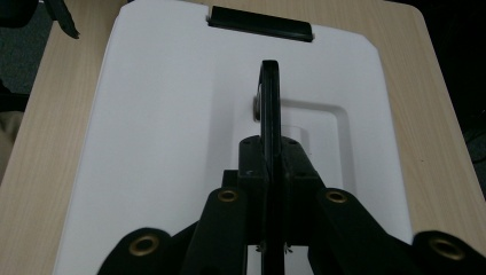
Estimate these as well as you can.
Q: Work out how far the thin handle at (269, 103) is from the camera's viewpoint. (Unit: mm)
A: 99
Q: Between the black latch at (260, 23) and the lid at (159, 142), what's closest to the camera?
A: lid
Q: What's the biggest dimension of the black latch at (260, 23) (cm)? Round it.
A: 6
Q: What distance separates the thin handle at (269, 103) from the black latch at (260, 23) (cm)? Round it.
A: 8
